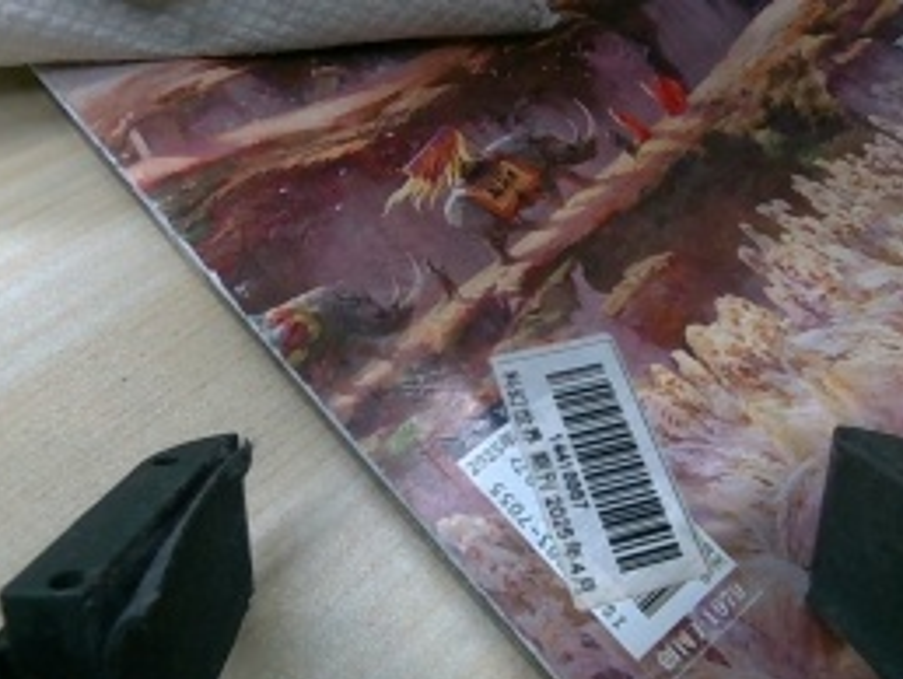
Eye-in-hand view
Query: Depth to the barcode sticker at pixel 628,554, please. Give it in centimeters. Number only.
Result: 10.1
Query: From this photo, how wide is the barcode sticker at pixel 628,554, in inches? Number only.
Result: 0.7
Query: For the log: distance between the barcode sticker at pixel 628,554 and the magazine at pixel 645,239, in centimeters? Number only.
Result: 5.5
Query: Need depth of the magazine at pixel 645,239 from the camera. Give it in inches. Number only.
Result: 5.0
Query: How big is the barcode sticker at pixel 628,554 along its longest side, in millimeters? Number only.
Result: 39
